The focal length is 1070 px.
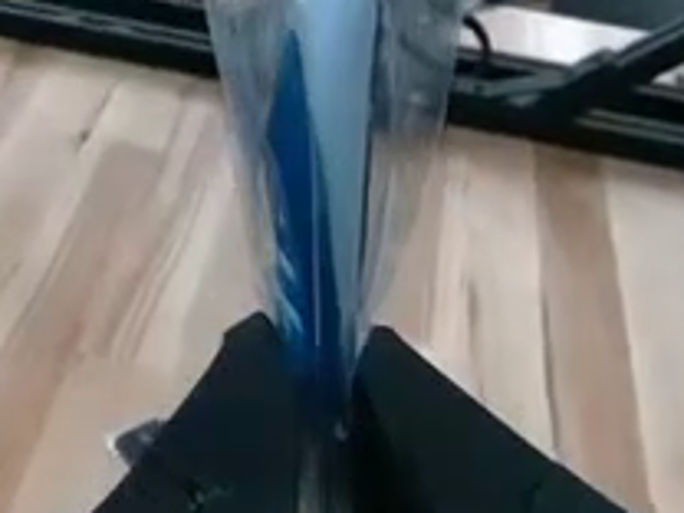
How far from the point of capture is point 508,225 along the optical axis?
0.628 meters

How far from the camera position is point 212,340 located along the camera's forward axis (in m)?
0.514

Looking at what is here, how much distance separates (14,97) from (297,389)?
59.8 centimetres

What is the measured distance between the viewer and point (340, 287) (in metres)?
0.092

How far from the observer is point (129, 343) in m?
0.504

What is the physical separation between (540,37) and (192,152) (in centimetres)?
30.6

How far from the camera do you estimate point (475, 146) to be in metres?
0.688

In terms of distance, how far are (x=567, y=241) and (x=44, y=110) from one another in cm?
32.0

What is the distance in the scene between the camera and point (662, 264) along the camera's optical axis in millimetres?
625

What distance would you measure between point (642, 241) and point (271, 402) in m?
0.580

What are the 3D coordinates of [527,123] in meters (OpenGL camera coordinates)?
(0.116, 0.086, -0.698)

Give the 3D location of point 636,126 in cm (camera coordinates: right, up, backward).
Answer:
(18.5, 8.4, -70.2)

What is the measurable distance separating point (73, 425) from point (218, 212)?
172 millimetres

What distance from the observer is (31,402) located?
1.523 ft

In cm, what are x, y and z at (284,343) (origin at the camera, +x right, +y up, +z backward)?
(-0.5, -0.8, -9.6)

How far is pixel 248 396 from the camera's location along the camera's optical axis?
0.289ft

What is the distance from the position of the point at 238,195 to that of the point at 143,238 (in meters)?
0.069

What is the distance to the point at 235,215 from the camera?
59.2cm

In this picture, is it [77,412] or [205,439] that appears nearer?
[205,439]
